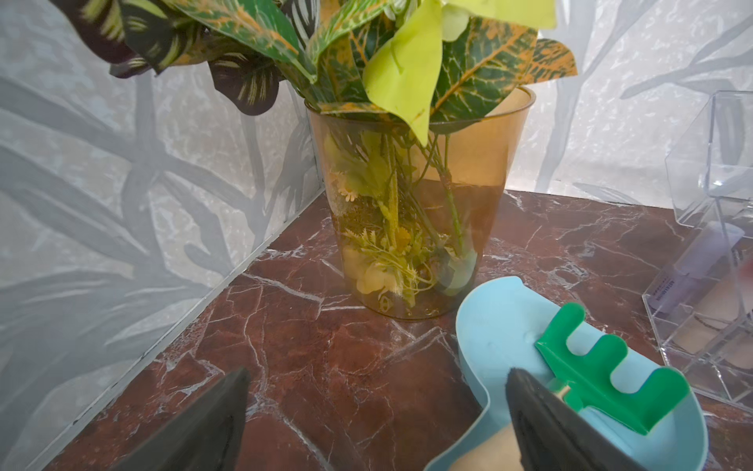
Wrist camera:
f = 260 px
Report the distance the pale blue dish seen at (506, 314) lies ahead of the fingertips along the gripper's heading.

around 11.8cm

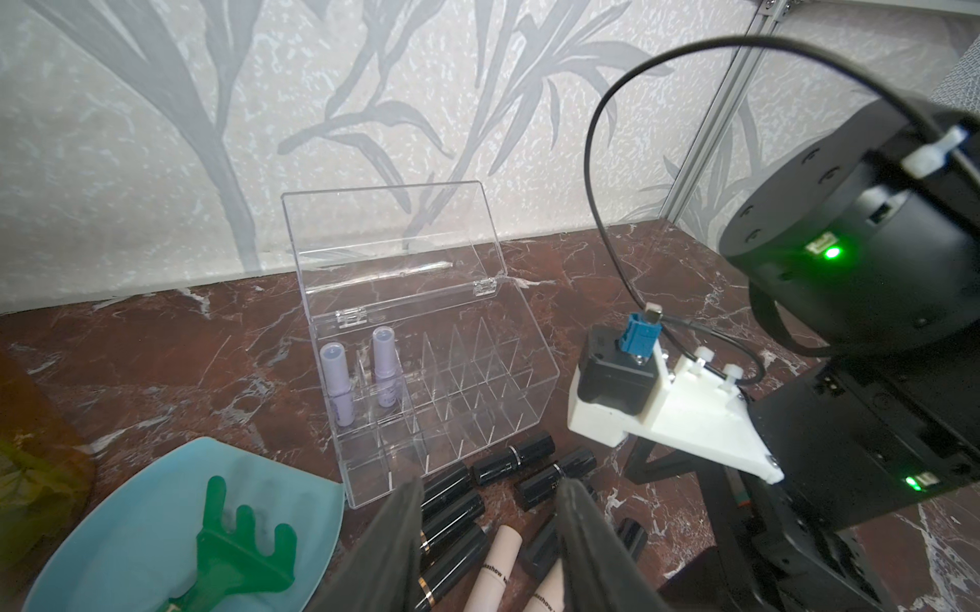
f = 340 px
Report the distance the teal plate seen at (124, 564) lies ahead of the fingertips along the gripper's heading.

around 5.7cm

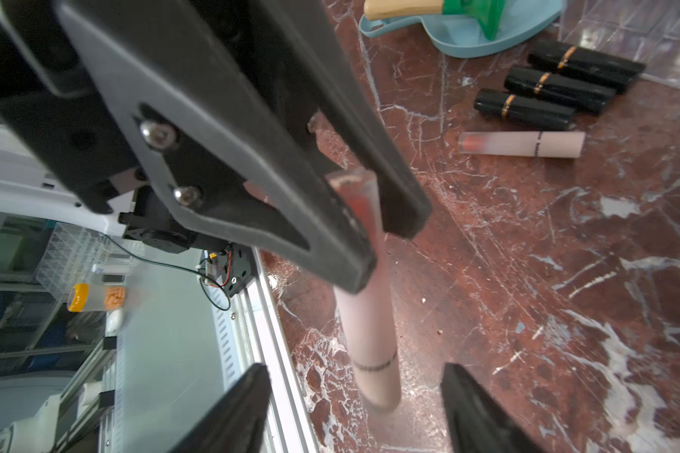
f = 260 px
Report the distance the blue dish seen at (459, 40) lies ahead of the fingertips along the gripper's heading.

around 28.1cm

